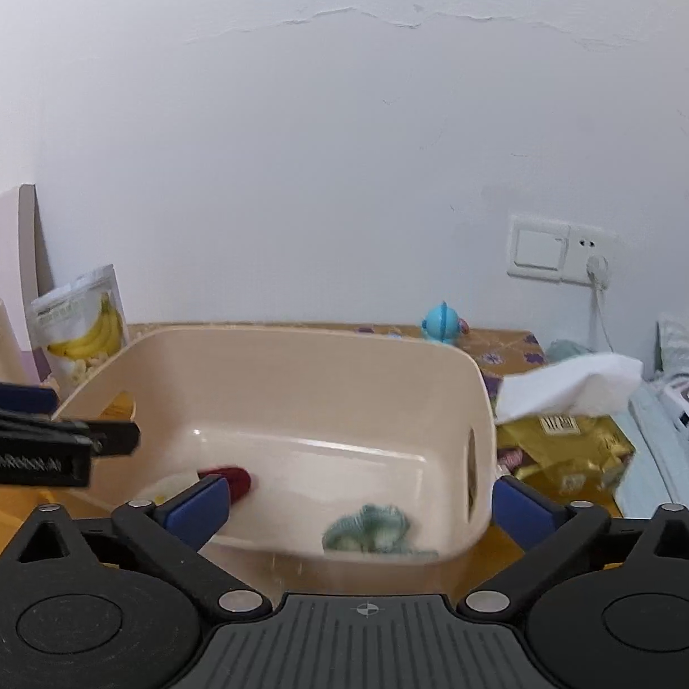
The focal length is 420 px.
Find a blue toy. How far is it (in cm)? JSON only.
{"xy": [441, 323], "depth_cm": 51.3}
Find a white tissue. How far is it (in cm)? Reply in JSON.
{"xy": [567, 387], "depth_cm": 30.2}
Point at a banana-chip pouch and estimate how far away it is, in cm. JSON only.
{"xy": [82, 331], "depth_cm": 41.9}
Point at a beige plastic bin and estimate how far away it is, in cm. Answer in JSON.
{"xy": [315, 370], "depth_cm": 35.9}
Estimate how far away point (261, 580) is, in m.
0.19
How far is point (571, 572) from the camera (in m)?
0.07
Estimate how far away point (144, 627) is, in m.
0.05
